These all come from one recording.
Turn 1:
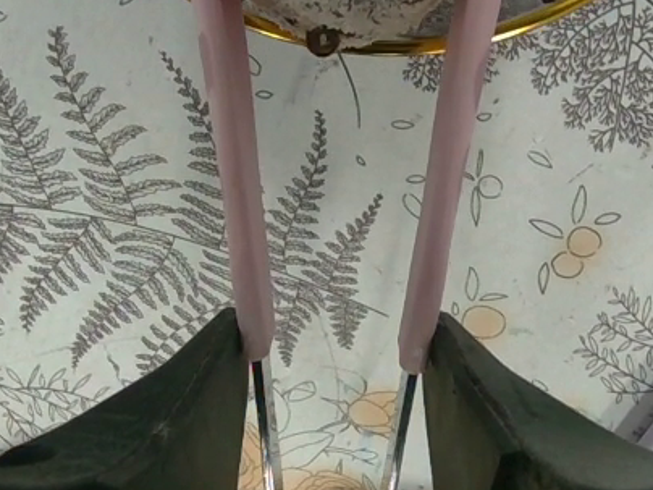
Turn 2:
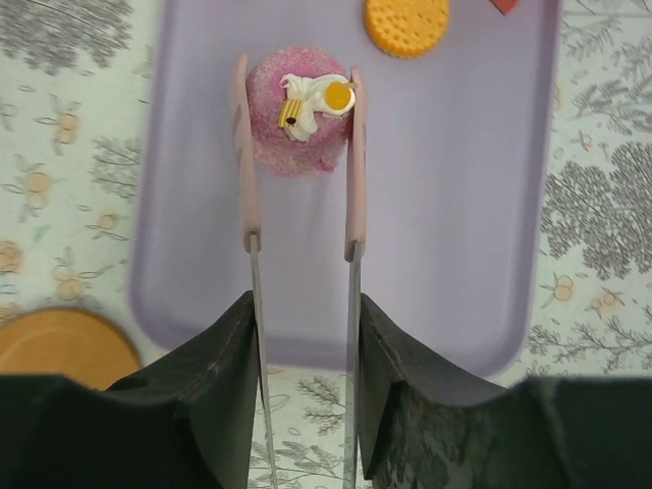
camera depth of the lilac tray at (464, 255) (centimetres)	25.8
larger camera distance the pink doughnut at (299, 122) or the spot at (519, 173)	spot at (519, 173)
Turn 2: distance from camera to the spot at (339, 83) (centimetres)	17.3
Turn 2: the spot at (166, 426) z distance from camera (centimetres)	5.2
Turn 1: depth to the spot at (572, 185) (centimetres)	18.8
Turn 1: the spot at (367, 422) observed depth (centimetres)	22.1
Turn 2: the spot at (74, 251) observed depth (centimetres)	23.3
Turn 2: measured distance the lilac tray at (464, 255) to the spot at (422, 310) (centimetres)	4.0
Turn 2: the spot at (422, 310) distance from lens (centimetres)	25.4
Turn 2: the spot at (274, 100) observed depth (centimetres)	16.9
